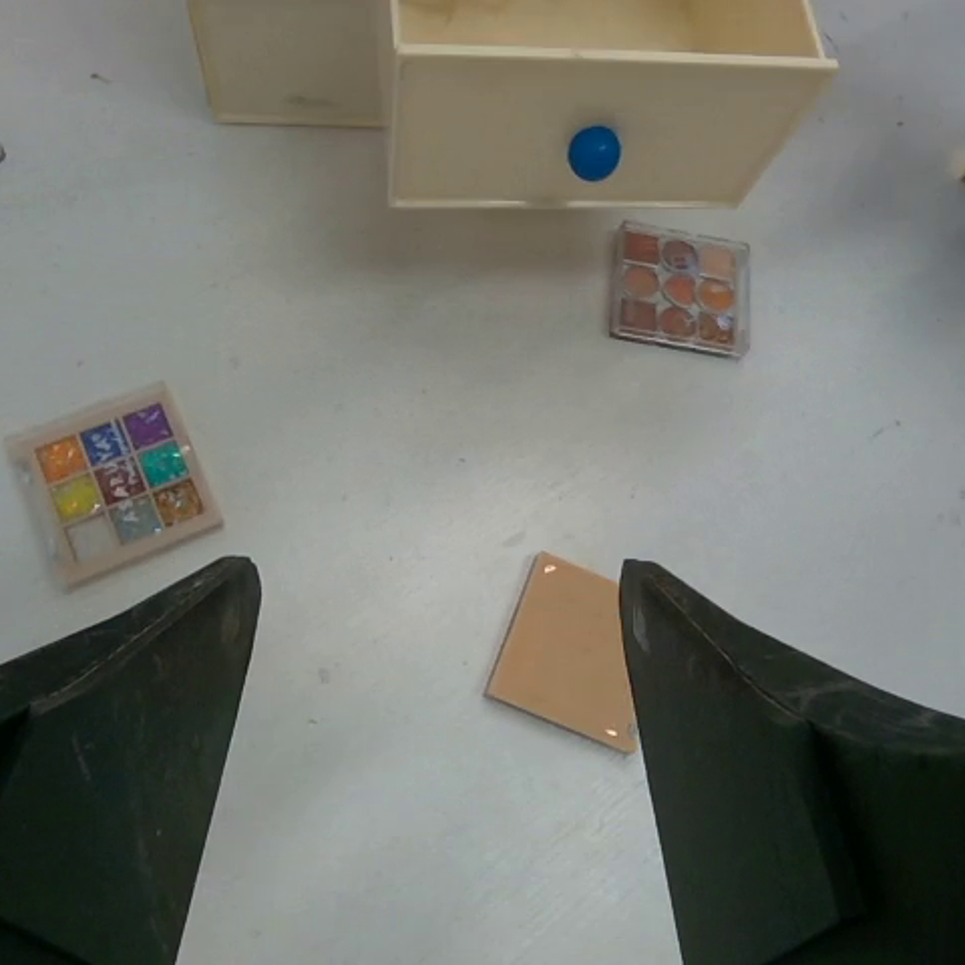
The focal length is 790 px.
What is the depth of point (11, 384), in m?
0.35
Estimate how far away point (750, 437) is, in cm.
39.3
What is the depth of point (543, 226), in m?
0.41
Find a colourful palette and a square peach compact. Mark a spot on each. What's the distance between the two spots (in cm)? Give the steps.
Colourful palette: at (119, 491), depth: about 34.0 cm
Square peach compact: at (676, 282), depth: about 40.8 cm
Difference across the image: about 28.1 cm
Depth difference = 40.8 - 34.0 = 6.8 cm
Total distance = sqrt(difference across the image^2 + depth difference^2) = sqrt(28.1^2 + 6.8^2) = 28.9 cm
